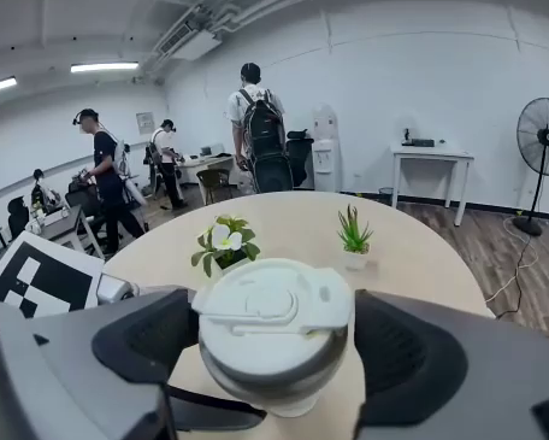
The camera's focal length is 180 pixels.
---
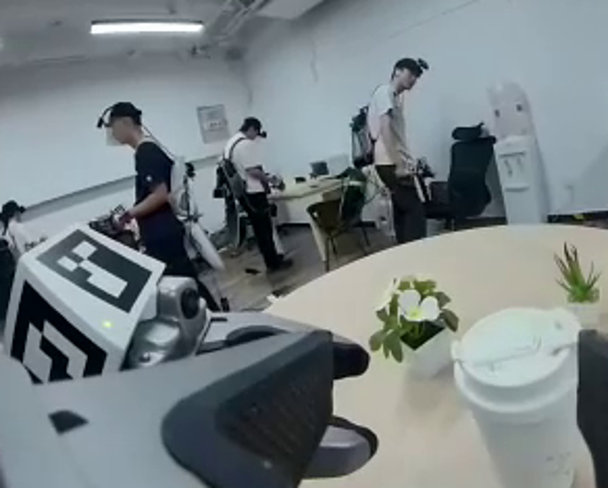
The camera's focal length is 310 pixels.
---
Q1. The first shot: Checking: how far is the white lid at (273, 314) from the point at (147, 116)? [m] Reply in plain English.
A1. I get 5.40 m.

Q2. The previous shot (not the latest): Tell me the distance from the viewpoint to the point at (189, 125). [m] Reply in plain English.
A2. 3.65 m or so.

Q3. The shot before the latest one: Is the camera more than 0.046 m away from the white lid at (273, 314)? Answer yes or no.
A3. Yes.

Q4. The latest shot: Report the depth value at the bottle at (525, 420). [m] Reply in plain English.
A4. Depth: 0.15 m.

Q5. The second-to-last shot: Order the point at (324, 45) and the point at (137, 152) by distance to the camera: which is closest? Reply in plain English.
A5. The point at (324, 45), it seems.

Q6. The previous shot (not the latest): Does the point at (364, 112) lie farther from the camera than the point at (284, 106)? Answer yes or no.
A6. No.

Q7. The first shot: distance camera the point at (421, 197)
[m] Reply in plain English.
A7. 2.02 m or so.

